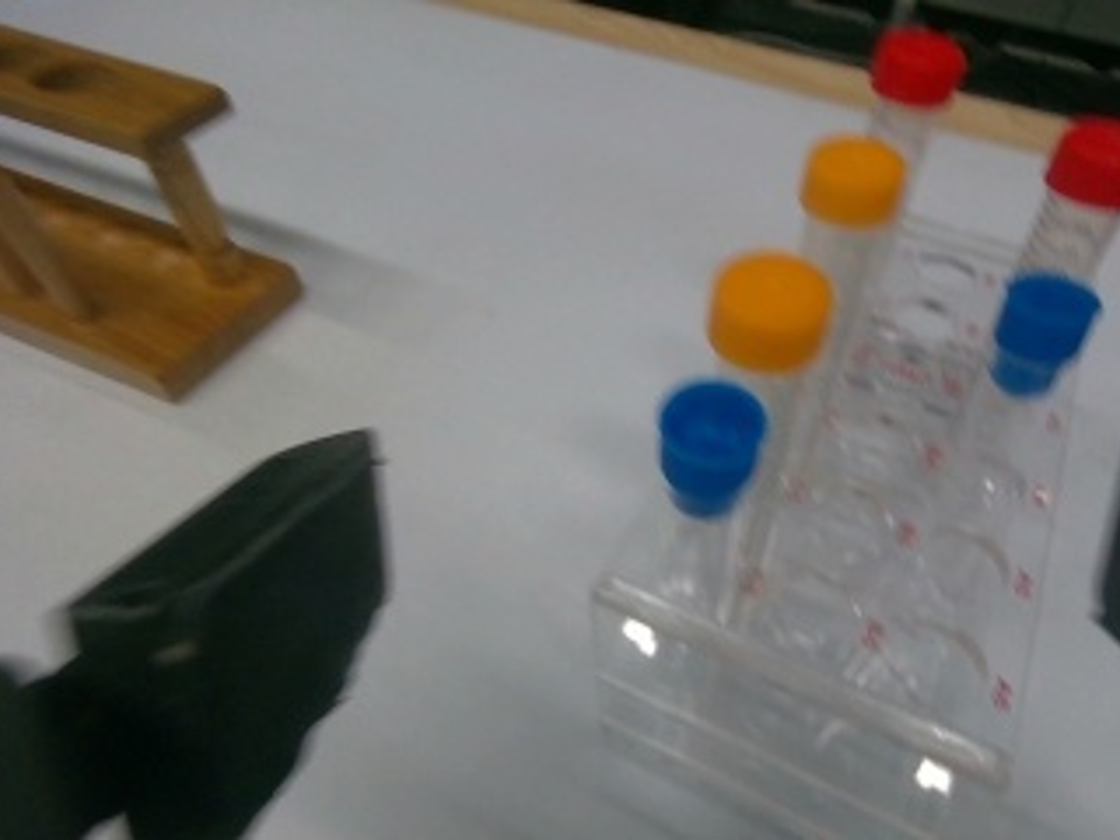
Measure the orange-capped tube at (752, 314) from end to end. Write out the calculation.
Actual span ~ 2.1 cm
Edge pixels: (707, 309), (832, 323)
Apparent span = sqrt((832 - 707)**2 + (323 - 309)**2) = 126 px
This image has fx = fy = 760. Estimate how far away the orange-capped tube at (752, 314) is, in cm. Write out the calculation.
Depth = focal length * actual span / apparent span = 760 * 2.1 / 126 = 12.7 cm
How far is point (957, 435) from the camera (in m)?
0.17
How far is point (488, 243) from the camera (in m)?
0.33
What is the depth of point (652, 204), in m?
0.36
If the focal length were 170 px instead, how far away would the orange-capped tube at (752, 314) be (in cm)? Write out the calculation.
Depth = focal length * actual span / apparent span = 170 * 2.1 / 126 = 2.8 cm
